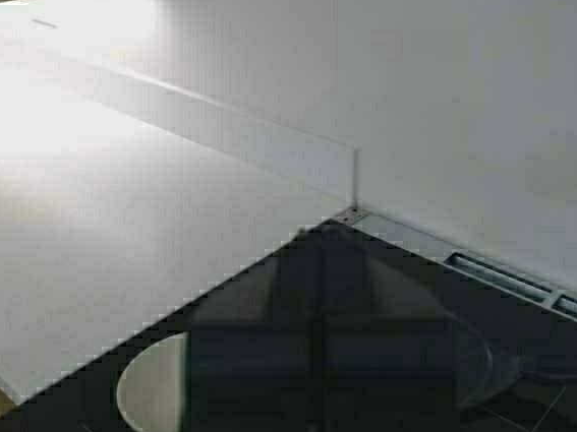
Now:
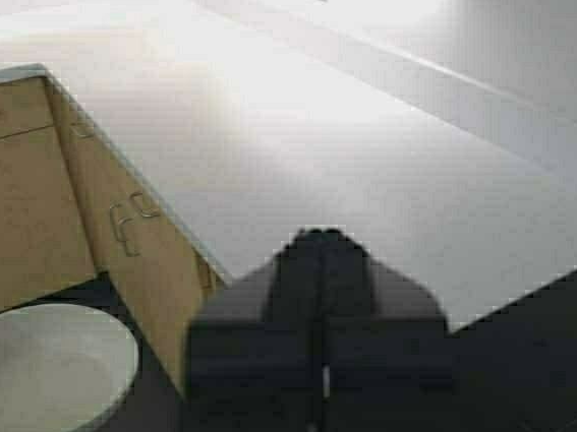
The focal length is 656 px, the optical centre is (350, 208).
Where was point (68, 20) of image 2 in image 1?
out of view
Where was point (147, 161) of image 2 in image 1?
out of view
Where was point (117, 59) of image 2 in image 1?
out of view
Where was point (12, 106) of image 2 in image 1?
out of view
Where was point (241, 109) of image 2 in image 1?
out of view
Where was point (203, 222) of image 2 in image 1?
out of view
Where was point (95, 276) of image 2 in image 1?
out of view
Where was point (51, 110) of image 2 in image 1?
out of view
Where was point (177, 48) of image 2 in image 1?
out of view
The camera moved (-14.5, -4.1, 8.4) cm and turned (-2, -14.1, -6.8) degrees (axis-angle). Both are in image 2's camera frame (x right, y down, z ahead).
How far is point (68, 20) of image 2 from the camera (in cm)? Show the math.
Same point in image 1: out of view, so can't triangulate
Estimated depth ≈ 198.1 cm
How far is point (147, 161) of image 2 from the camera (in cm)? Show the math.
Same point in image 1: out of view, so can't triangulate
Estimated depth ≈ 116.4 cm
